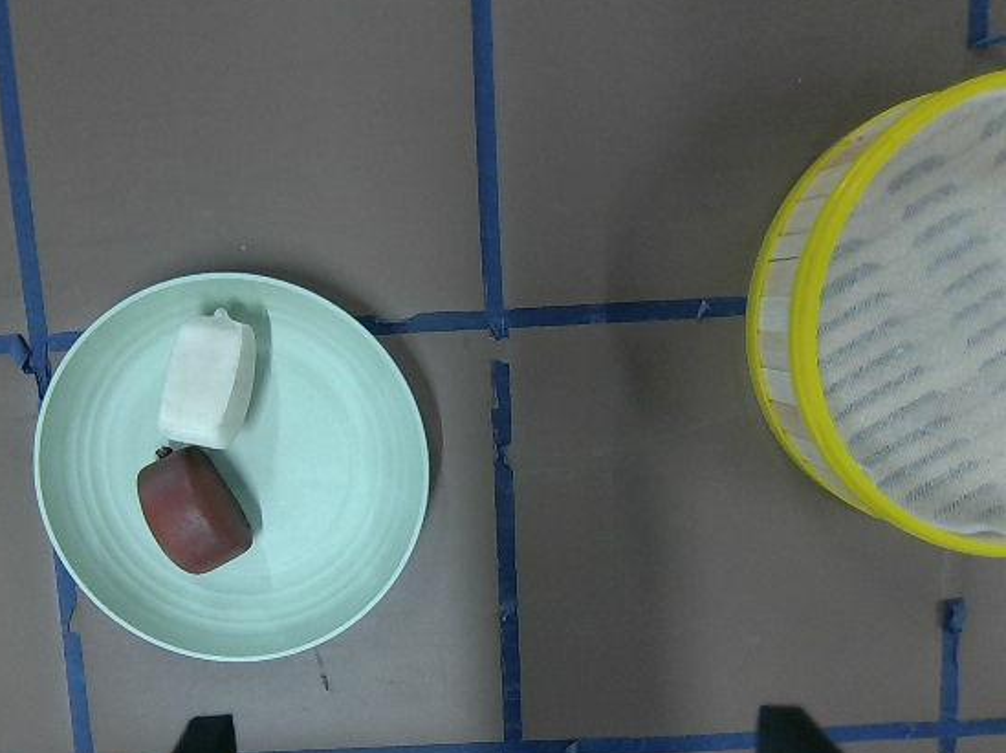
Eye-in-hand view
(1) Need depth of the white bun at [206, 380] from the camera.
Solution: About 16.3 in.
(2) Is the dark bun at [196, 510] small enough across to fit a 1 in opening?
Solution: No.
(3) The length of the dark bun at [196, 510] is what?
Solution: About 2.5 in.
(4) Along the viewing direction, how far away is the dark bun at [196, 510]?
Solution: About 16.5 in.
